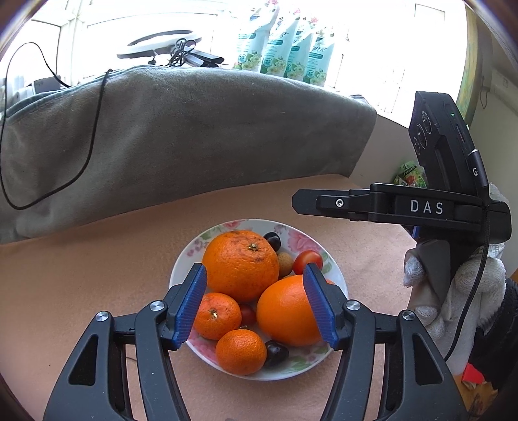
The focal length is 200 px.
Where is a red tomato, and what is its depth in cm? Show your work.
Pixel: (308, 256)
Opposite edges: (293, 264), (322, 258)
Span in pixels = √((322 - 293)² + (264 - 258)²) = 30 px
Real span ≈ 3.2 cm
Distance from the camera = focal length × real span / span in pixels = 200 × 3.2 / 30 = 21.3 cm
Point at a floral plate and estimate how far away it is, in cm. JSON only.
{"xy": [303, 358], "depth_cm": 13.5}
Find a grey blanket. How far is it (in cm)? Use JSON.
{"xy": [177, 133], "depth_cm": 19.7}
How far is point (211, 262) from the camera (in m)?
0.168
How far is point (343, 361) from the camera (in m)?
0.048
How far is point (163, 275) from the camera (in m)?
0.198
